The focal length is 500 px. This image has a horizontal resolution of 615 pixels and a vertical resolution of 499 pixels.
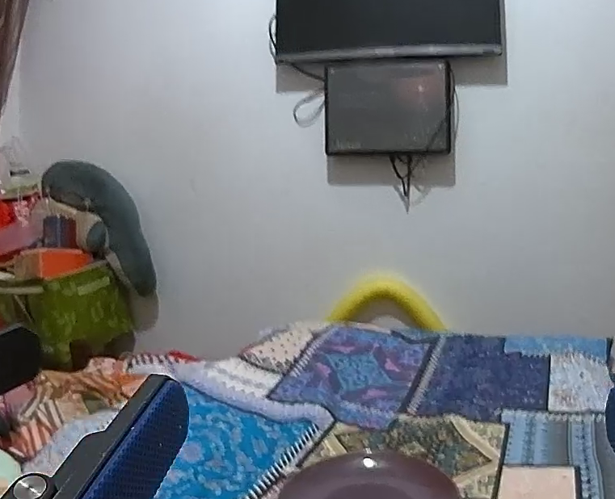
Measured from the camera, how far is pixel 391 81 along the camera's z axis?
1.455 meters

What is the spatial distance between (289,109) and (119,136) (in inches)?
28.66

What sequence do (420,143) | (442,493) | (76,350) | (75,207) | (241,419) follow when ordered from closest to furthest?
(442,493)
(241,419)
(76,350)
(420,143)
(75,207)

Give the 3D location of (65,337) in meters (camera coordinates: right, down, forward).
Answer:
(-0.846, 0.299, 1.568)

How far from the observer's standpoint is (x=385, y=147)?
4.907 feet

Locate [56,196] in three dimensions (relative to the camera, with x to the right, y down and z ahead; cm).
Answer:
(-101.5, -20.3, 181.9)

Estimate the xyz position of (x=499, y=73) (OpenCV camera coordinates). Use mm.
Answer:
(586, -557, 1420)

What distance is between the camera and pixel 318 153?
1.643m

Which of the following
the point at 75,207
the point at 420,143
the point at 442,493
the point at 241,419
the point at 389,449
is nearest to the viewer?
the point at 442,493

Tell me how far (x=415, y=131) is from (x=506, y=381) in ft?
3.044

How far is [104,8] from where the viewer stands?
5.964 feet

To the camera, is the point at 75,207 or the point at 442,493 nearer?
the point at 442,493

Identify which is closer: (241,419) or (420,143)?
(241,419)

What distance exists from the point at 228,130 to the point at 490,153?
0.899 meters

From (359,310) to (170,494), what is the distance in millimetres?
1199

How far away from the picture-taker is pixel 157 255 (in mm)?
1891

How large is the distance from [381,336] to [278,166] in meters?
0.921

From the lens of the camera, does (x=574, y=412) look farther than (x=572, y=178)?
No

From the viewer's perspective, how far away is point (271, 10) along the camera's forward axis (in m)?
1.608

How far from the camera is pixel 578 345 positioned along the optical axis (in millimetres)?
767

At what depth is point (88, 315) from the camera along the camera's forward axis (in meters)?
1.680

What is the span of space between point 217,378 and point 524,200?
1.134m

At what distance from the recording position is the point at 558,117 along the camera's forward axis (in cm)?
138.5
